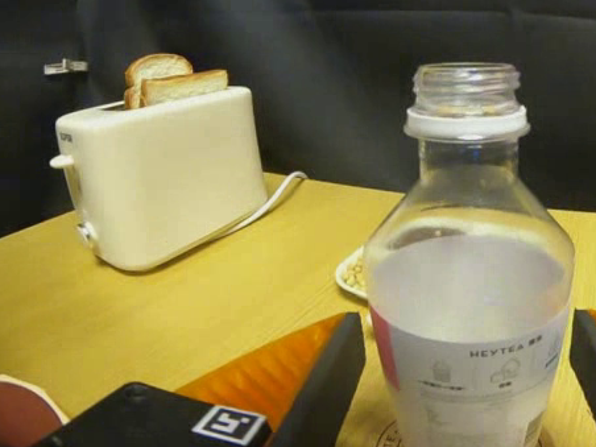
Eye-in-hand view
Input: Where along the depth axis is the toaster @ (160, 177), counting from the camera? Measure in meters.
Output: 0.40 meters
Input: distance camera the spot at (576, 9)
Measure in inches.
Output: 15 inches
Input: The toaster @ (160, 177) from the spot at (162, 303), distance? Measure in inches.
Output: 5 inches
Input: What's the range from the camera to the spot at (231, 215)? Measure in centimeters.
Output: 49 centimeters
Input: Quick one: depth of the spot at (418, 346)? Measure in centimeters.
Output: 11 centimeters
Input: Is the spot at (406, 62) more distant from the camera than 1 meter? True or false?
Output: False
